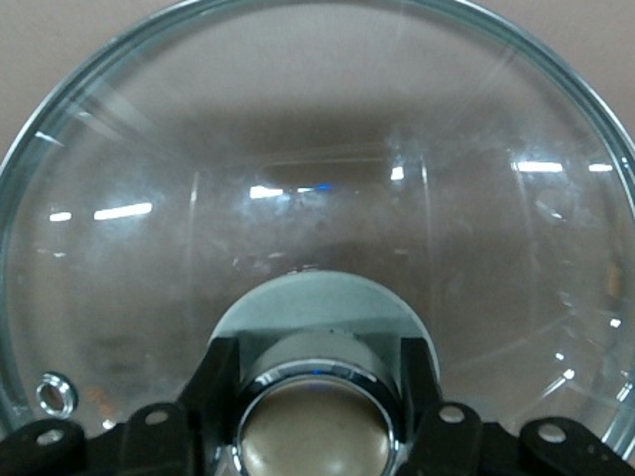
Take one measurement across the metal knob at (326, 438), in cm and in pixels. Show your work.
True span ≈ 3.6 cm
Opposite edges: (240, 438), (387, 438)
Span in pixels = 387 - 240 = 147 px
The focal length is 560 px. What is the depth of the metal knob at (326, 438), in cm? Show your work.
Depth = focal length * true span / span in pixels = 560 * 3.6 / 147 = 13.7 cm
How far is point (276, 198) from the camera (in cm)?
19.8
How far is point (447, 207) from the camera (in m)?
0.201
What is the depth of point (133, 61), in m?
0.182
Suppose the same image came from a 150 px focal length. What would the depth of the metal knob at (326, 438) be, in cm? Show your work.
Depth = focal length * true span / span in pixels = 150 * 3.6 / 147 = 3.7 cm
